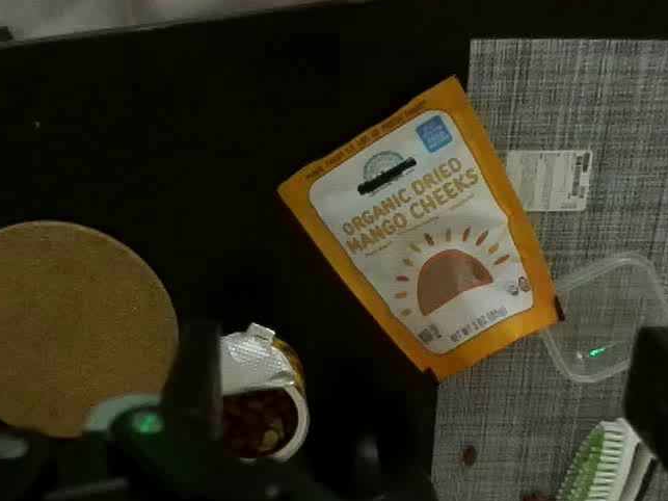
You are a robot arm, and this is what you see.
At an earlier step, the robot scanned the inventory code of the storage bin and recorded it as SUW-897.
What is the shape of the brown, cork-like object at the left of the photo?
Round and flat
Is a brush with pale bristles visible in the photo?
Yes, a brush with pale bristles is visible in the lower right corner.
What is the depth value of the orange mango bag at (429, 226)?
Approximately 54.6 cm.
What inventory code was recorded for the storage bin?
SUW-897
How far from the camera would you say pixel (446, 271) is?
About 54.6 cm from the camera.
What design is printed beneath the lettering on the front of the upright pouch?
A half-sun design with short rays radiating from it is printed there.
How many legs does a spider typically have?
A spider typically has eight legs.
